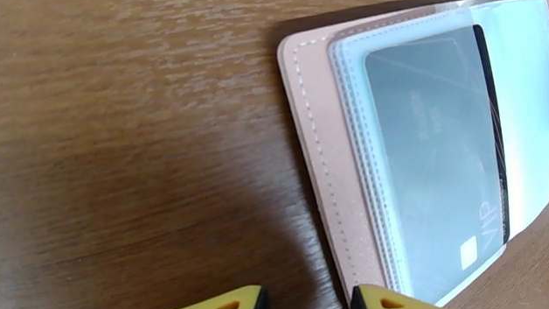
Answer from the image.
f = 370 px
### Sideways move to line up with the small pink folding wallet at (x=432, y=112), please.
Roughly 1.3 inches to the right for the small pink folding wallet.

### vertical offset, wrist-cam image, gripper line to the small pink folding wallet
It's 1.3 inches up.

